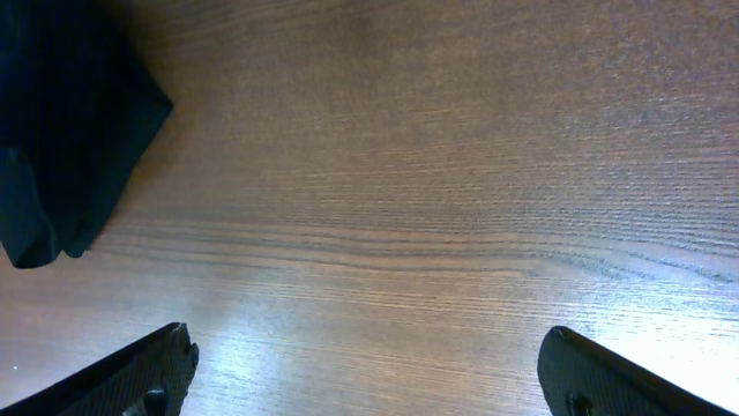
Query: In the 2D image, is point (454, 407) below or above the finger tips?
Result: below
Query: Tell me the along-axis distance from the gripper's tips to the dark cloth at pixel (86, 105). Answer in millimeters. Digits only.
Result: 237
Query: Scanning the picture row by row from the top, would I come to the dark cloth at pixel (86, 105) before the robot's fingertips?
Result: yes
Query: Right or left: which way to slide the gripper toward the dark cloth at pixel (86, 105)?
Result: left
